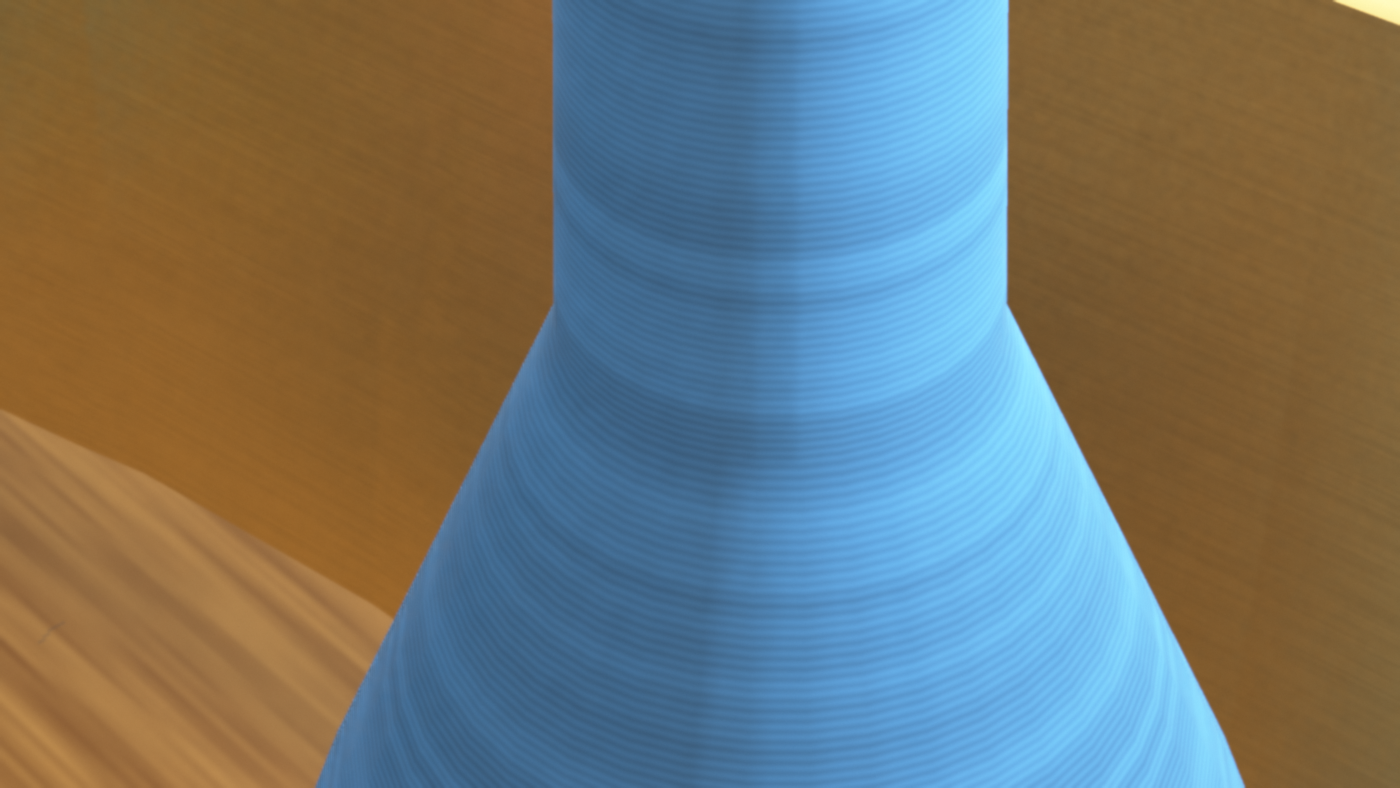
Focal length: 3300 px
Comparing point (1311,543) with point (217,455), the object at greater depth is point (217,455).
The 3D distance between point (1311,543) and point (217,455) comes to 20 cm.
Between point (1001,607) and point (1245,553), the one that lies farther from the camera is point (1245,553).
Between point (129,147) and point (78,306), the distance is 4 cm.
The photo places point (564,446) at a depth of 23 cm.
